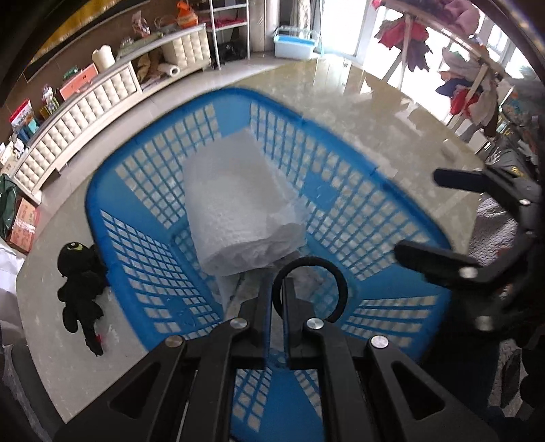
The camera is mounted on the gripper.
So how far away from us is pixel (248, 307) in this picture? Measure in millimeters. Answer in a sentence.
The camera is 92mm from pixel (248, 307).

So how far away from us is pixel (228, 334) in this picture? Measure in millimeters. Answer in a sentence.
The camera is 68mm from pixel (228, 334).

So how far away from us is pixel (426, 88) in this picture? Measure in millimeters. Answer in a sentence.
The camera is 1038mm from pixel (426, 88).

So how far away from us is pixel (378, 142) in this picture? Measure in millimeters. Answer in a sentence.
The camera is 314mm from pixel (378, 142).

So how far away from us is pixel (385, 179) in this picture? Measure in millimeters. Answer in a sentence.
The camera is 120mm from pixel (385, 179).

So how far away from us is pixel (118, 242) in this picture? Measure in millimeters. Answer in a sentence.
The camera is 116mm from pixel (118, 242).

